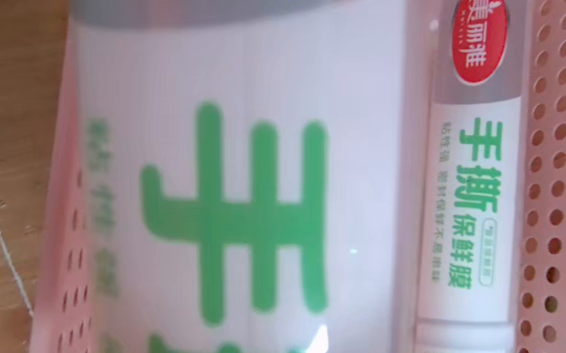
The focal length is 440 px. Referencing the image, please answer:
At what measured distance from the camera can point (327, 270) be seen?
5.5cm

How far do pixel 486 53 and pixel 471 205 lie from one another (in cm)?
7.3

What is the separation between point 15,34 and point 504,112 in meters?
0.255

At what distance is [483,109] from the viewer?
237 millimetres

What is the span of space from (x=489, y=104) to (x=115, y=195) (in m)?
0.223

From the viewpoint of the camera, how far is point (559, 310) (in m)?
0.236

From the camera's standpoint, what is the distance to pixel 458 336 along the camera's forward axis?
8.68 inches

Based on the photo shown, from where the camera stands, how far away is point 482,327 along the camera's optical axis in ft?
0.718

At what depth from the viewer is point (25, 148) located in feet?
0.729

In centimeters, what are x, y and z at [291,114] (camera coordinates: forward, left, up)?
(5.2, -0.1, 0.6)

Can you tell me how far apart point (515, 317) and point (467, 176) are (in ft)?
0.237

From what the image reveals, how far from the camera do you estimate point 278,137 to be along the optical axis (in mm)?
52

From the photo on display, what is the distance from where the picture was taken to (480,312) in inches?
8.66

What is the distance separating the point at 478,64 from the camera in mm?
241

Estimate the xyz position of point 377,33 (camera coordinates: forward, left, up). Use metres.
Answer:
(0.056, -0.011, 0.016)

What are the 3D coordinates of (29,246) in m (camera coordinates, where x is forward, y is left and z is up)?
(0.216, 0.132, -0.034)
